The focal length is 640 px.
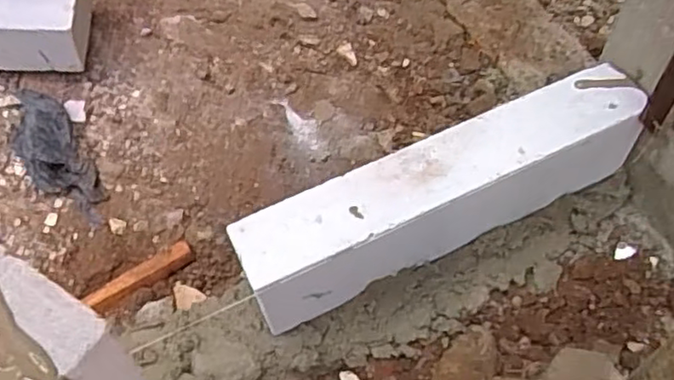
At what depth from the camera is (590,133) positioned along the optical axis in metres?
0.888

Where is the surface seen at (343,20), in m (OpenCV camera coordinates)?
(0.014, -0.360, 1.366)

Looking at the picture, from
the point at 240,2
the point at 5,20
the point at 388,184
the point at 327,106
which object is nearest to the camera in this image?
the point at 388,184

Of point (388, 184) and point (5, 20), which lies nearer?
point (388, 184)

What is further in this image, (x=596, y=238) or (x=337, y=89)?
(x=337, y=89)

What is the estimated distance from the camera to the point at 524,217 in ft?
3.290

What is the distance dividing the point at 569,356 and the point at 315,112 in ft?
2.015

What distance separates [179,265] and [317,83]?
442 millimetres

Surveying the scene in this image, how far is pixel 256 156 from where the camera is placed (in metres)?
1.135

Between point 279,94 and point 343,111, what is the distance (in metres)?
0.127

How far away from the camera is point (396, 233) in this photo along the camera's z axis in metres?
0.839

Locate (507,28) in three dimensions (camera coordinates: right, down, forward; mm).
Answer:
(352, -333, 1323)

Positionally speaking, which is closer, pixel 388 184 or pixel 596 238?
pixel 388 184

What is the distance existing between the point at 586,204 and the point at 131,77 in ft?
2.722

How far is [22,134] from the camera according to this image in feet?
3.566

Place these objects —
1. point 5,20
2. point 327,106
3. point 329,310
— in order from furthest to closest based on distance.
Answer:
point 327,106 → point 5,20 → point 329,310

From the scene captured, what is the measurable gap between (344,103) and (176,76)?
31.8 cm

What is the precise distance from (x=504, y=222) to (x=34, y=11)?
83.0cm

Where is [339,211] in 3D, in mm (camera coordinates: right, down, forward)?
(3, 28, 832)

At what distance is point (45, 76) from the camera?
1.139 metres

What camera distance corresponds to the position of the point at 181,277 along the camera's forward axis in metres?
1.050

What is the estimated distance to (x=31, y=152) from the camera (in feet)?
3.516

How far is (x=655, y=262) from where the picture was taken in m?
1.013
